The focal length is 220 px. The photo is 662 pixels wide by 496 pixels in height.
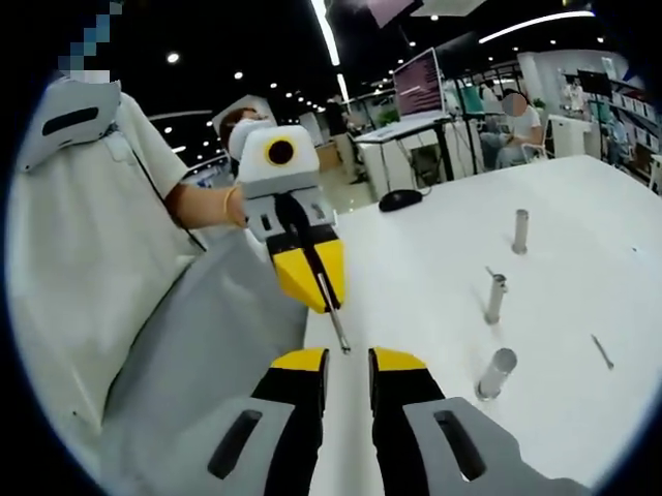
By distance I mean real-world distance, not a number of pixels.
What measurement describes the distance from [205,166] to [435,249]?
539.7 cm

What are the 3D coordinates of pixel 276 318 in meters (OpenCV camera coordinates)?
(-0.093, 0.094, 0.291)

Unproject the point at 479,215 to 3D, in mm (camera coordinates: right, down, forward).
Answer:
(267, -72, 362)

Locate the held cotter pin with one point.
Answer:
(336, 326)

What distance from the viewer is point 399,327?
0.784ft

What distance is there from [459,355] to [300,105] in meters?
5.829

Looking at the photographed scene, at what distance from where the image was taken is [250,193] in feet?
0.601

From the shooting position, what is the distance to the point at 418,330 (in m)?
0.225

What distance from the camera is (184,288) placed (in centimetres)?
21.6

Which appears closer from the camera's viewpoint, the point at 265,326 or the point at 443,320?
the point at 443,320

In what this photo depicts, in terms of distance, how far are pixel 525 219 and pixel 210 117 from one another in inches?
202.51

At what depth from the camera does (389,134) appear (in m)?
0.542

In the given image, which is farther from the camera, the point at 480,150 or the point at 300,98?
the point at 300,98

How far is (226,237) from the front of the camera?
0.973 feet

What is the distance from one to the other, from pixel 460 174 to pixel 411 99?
4.761ft

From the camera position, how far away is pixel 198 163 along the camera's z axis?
397.1 centimetres

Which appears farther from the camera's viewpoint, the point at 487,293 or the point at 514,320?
the point at 487,293

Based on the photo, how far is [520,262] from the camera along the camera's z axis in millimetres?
232
